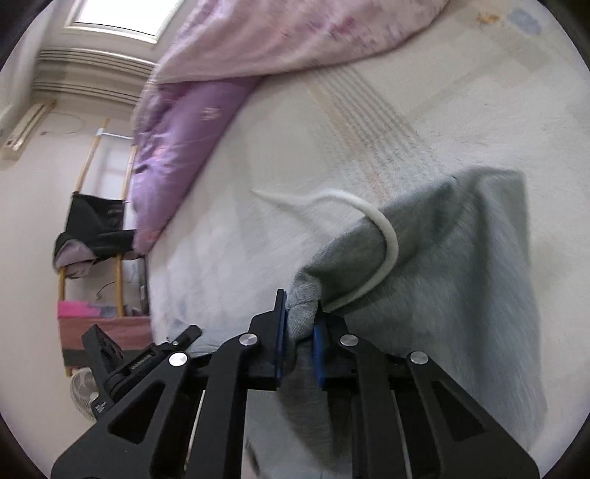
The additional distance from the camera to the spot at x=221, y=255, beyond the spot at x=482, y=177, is 269 mm.
